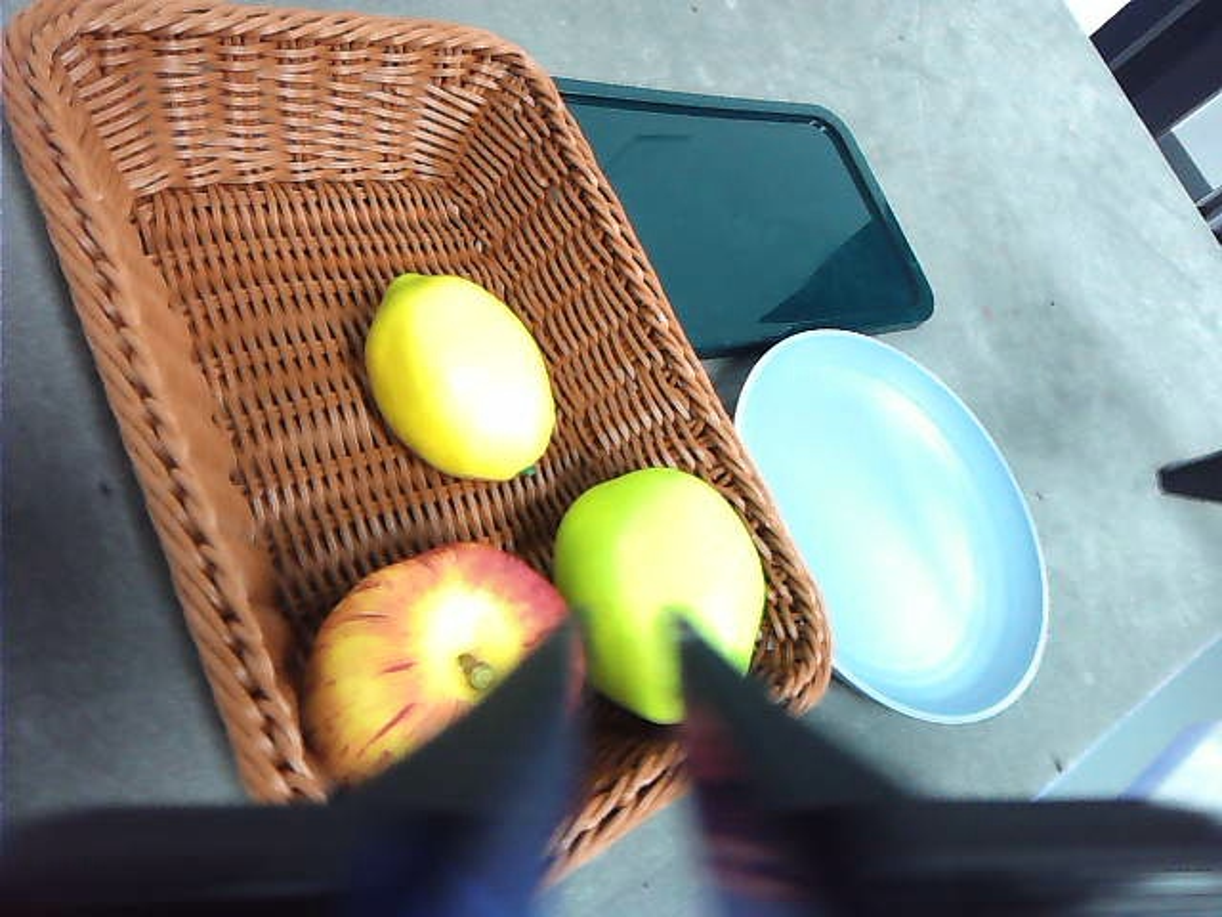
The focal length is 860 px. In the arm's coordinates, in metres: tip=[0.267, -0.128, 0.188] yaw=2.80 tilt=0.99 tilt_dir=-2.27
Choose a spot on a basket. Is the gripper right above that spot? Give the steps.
Basket: at (231, 308)
Spot straight below the gripper: (360, 810)
Offset right in the image ≈ -0.072 m
Offset up in the image ≈ 0.158 m
Image right, in the arm's axes = (cos(yaw), sin(yaw)) = (cos(2.80), sin(2.80)) = (-0.942, 0.335)
Image up, in the arm's axes = (-sin(yaw), cos(yaw)) = (-0.335, -0.942)
Move = offset right × image right + offset up × image up = -0.072 × (-0.942, 0.335) + 0.158 × (-0.335, -0.942) = (0.015, -0.173) m
New position = tip + move = (0.267, -0.128) + (0.015, -0.173) = (0.282, -0.301) m
Length of the move = √(0.015² + (-0.173)²) = 0.174 m
Lined up (within 0.02 m)? 0.174 ≥ 0.02, so no
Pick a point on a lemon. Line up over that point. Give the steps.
Lemon: at (461, 375)
Spot straight below the gripper: (360, 810)
Offset right in the image ≈ 0.000 m
Offset up in the image ≈ 0.123 m
Image right, in the arm's axes = (cos(yaw), sin(yaw)) = (cos(2.80), sin(2.80)) = (-0.942, 0.335)
Image up, in the arm's axes = (-sin(yaw), cos(yaw)) = (-0.335, -0.942)
Move = offset right × image right + offset up × image up = 0.000 × (-0.942, 0.335) + 0.123 × (-0.335, -0.942) = (-0.041, -0.116) m
New position = tip + move = (0.267, -0.128) + (-0.041, -0.116) = (0.226, -0.244) m
Length of the move = √((-0.041)² + (-0.116)²) = 0.123 m
Lined up to begin with (within 0.02 m)? 0.123 ≥ 0.02, so no
